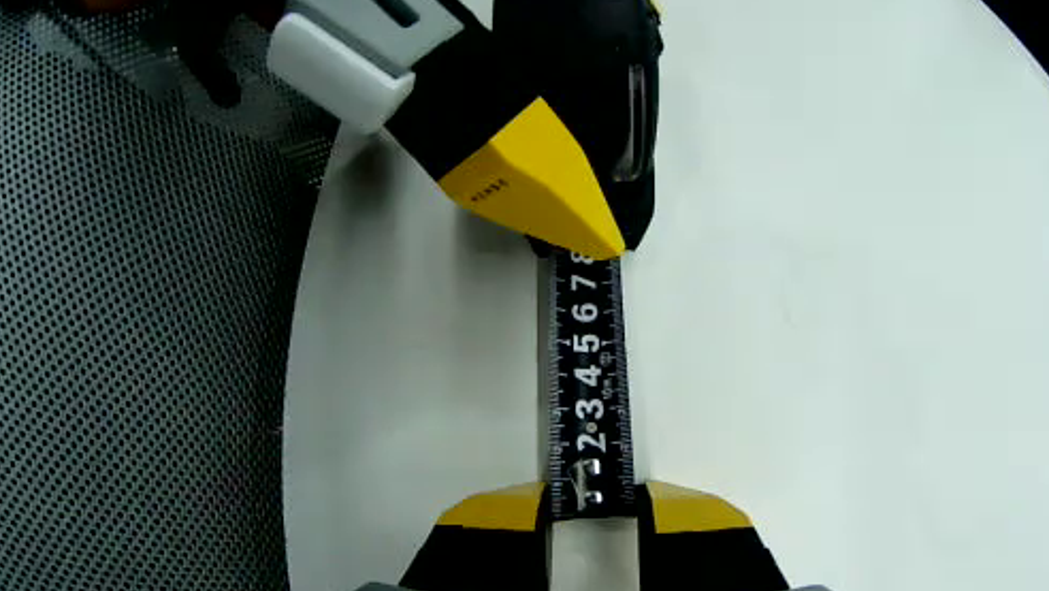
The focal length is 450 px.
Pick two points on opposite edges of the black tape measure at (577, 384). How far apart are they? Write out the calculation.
Real span: about 2.2 cm
Opposite edges: (549, 386), (626, 382)
Span in pixels = sqrt((626 - 549)^2 + (386 - 382)^2) = 77 px
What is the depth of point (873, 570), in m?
0.10
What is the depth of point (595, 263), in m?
0.15
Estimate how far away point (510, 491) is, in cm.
9.6
